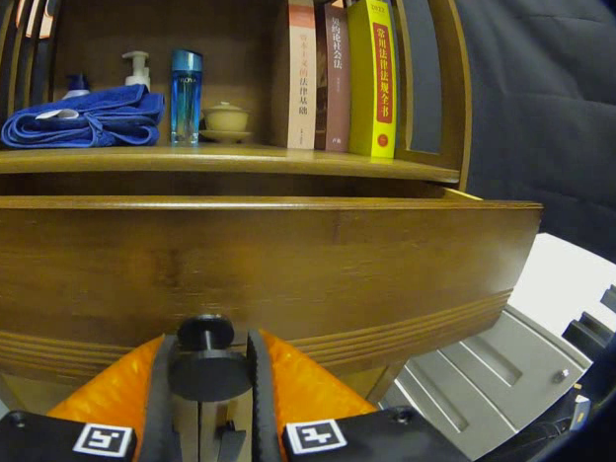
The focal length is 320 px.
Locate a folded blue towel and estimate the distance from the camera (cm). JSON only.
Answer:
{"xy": [85, 119], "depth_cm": 25.0}

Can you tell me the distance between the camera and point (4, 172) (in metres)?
0.160

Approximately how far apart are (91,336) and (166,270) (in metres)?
0.059

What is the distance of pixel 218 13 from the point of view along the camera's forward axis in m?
0.461

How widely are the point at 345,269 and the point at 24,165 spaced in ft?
0.779

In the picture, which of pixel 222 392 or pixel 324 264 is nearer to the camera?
pixel 222 392

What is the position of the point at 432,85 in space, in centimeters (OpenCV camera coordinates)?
(47.7, -54.5, 95.7)

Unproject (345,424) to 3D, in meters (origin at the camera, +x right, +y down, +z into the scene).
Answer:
(0.015, 0.060, 0.074)

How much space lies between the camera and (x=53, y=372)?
123 mm

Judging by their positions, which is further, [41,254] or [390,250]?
[390,250]

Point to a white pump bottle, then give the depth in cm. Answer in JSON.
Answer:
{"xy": [136, 70], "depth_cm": 41.9}

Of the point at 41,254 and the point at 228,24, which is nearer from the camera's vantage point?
the point at 41,254

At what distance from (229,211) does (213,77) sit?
0.495m

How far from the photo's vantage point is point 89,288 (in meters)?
0.119

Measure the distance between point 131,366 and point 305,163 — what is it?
204mm

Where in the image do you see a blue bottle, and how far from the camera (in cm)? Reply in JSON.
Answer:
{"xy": [186, 95], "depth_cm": 44.9}

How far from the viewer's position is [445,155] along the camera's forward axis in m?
0.339

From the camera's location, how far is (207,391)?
11.2 cm

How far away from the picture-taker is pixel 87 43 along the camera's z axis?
0.383 meters

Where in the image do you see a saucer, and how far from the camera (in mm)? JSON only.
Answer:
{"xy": [226, 135], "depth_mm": 478}

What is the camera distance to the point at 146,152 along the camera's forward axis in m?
0.221
